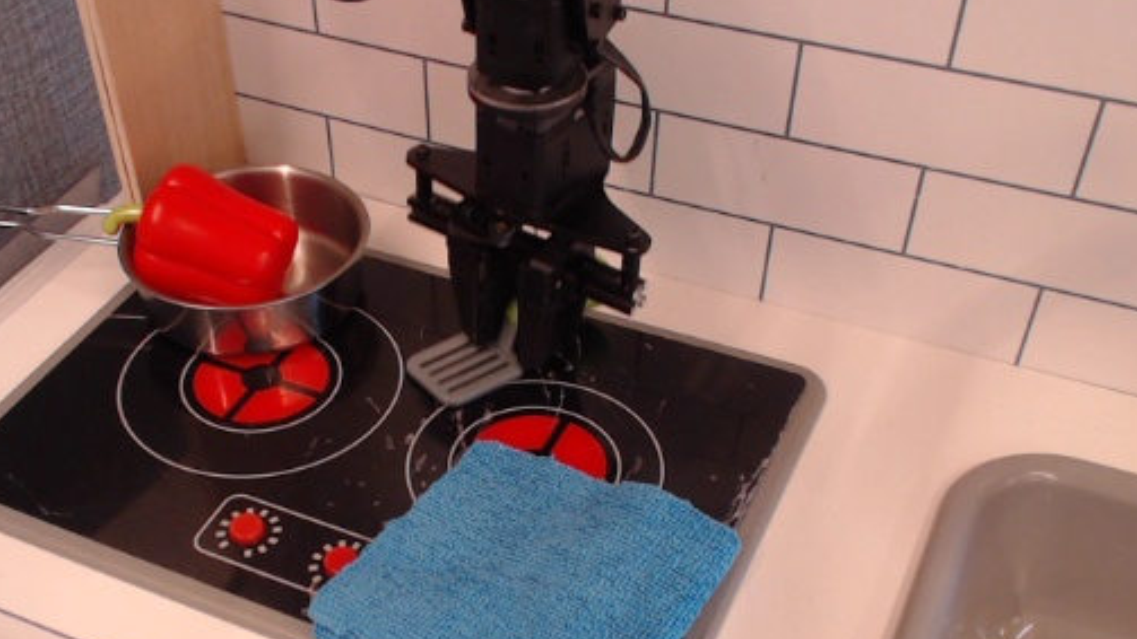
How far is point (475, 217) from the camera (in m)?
0.494
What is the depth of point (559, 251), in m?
0.478
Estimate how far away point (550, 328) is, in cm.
49.1
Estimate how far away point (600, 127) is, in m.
0.476
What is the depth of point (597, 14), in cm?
43.1
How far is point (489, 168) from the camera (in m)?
0.468
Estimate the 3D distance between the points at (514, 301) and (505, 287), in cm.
1.1
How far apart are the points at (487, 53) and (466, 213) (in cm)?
7.0
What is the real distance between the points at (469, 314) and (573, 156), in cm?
7.5
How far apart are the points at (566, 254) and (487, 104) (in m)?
0.061
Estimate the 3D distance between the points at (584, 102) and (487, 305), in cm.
8.9
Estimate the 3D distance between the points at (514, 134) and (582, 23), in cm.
4.3
